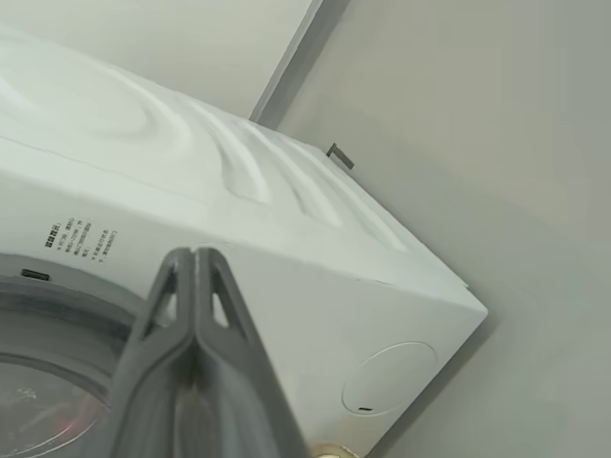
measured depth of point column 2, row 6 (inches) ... 28.6
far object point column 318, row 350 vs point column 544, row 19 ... point column 544, row 19
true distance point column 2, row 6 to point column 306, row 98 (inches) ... 23.6
